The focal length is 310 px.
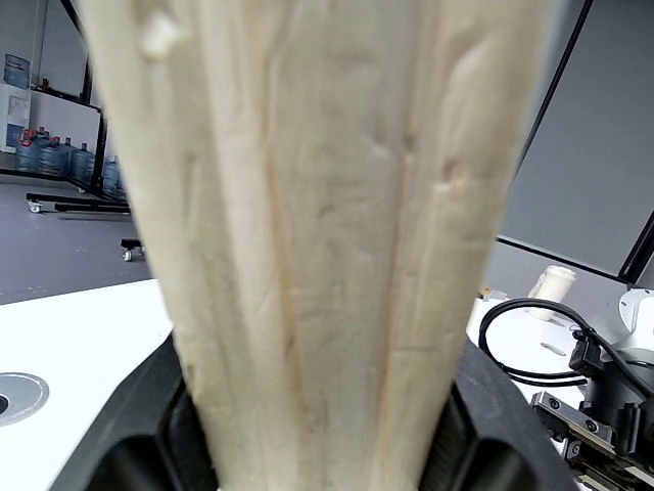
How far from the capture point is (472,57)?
0.039 meters

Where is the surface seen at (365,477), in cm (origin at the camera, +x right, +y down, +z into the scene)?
(0.8, 4.3, 6.5)

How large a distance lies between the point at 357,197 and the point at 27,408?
0.310 metres

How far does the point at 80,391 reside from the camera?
255mm

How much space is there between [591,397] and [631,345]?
0.050 m

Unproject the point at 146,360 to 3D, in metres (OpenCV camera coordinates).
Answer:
(-0.038, 0.019, 0.065)

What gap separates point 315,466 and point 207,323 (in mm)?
38

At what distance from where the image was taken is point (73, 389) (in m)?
0.255

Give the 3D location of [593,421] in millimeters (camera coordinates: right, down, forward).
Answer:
(162, 93, 187)

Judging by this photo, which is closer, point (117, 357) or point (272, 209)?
point (272, 209)

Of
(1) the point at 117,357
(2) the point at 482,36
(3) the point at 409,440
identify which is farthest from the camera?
(1) the point at 117,357

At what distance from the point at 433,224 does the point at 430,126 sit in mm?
14

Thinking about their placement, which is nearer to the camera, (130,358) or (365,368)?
(365,368)

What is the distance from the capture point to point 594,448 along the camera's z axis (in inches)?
7.14

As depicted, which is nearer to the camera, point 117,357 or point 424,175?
point 424,175

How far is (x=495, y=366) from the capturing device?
0.220 feet

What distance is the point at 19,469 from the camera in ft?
0.610

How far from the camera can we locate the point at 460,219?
4.7 centimetres

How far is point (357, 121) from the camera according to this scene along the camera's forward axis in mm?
42

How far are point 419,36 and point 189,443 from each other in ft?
0.244

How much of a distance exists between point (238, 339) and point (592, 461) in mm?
240

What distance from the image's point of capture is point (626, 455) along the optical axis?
0.561 ft

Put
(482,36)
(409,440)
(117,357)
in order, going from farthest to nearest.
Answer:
(117,357) → (409,440) → (482,36)
